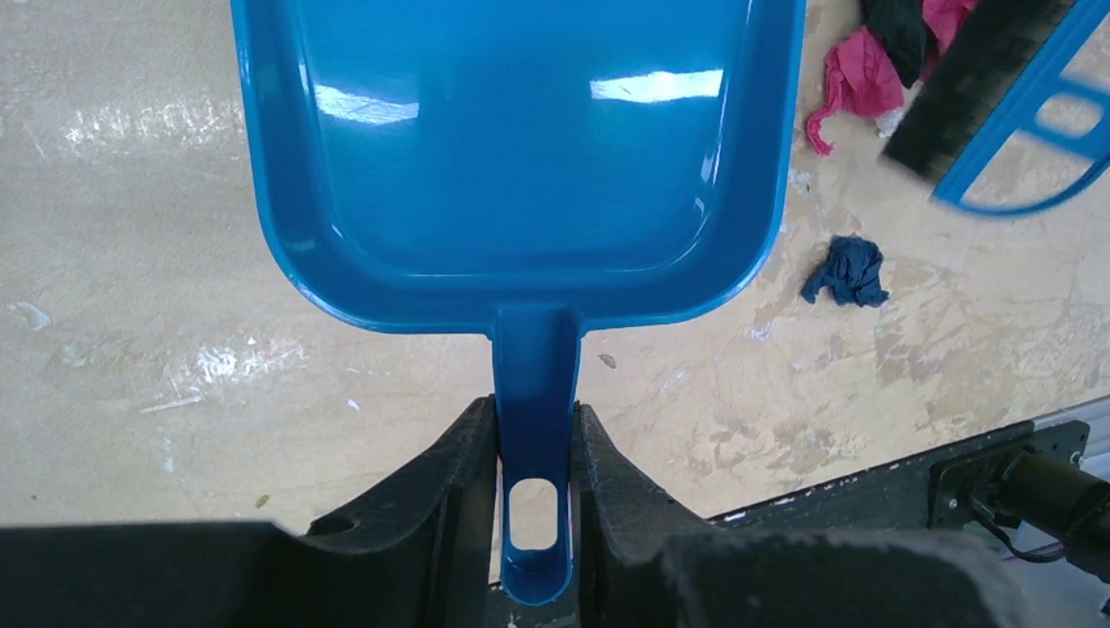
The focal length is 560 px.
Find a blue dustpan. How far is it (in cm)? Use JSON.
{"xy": [519, 156], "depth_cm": 13.8}
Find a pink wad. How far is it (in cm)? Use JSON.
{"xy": [861, 77], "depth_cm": 32.3}
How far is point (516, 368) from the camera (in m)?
0.133
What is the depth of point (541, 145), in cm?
13.8
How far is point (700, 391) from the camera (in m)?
0.375
